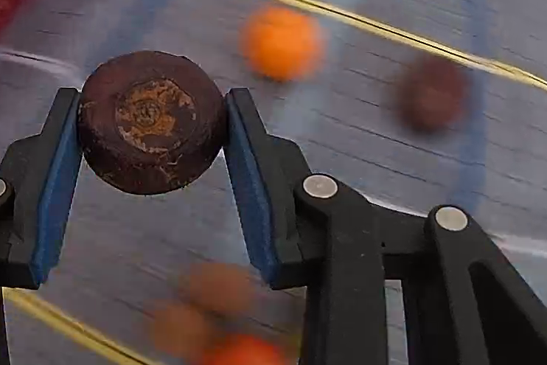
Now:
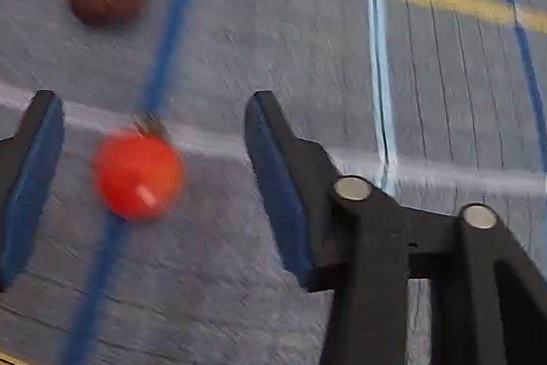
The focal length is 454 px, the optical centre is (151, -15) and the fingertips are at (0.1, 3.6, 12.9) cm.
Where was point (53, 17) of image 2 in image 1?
[380, 118]
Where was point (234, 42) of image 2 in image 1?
[512, 153]
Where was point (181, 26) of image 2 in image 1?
[480, 137]
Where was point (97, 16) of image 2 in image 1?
[430, 126]
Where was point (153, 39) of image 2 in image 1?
[460, 147]
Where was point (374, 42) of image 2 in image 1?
out of view
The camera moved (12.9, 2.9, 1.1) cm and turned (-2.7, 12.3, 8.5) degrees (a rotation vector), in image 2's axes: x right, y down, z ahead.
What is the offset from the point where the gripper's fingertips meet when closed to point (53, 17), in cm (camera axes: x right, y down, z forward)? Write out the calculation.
Same point in image 1: (380, 118)
Lens distortion: too large to triangulate
Depth by eye ≈ 22.2 cm
Right of the camera = (x - centre x) · depth / focal length = (53 - 151) · 22.2 / 454 = -4.8 cm
Down from the camera = (y - centre y) · depth / focal length = (17 - (-15)) · 22.2 / 454 = 1.6 cm
From the fingertips = (right, down, depth) - fingertips = (-4.8, 1.6, 22.2) - (0.1, 3.6, 12.9) = (-4.9, -2.0, 9.3) cm
Between the fingers? no
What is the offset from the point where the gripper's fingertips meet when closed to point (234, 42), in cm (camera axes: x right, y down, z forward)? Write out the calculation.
Same point in image 1: (512, 153)
Lens distortion: too large to triangulate
Depth by eye ≈ 21.0 cm
Right of the camera = (x - centre x) · depth / focal length = (234 - 151) · 21.0 / 454 = 3.8 cm
Down from the camera = (y - centre y) · depth / focal length = (42 - (-15)) · 21.0 / 454 = 2.6 cm
From the fingertips = (right, down, depth) - fingertips = (3.8, 2.6, 21.0) - (0.1, 3.6, 12.9) = (3.7, -1.0, 8.1) cm
Between the fingers? no
